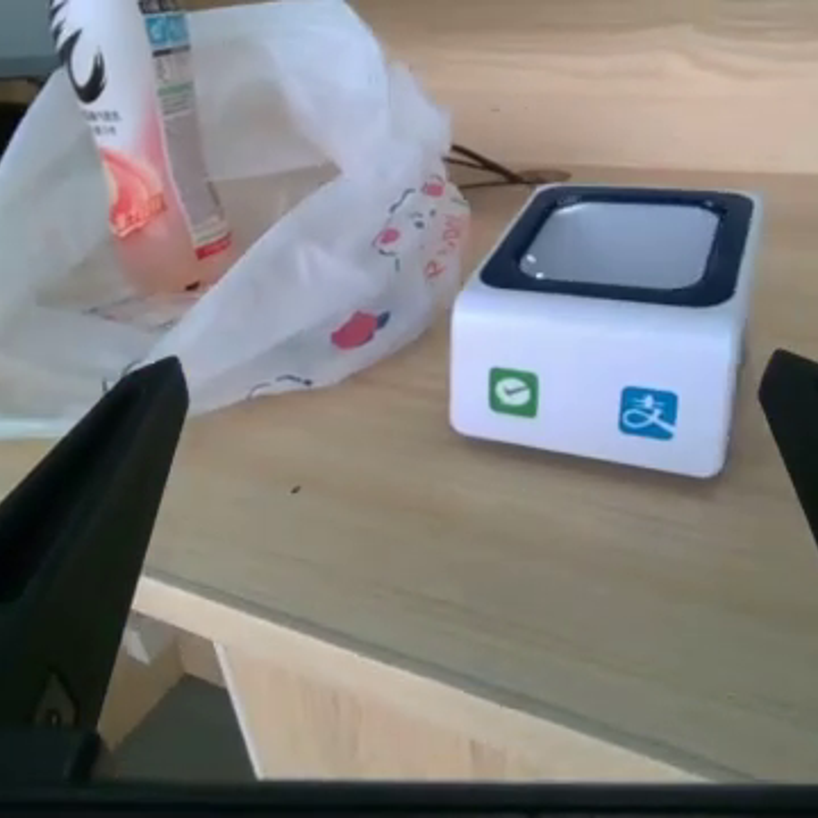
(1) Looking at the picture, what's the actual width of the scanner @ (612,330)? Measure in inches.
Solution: I'd put it at 3.8 in.
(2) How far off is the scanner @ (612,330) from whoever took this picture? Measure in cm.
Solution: About 24.9 cm from the camera.
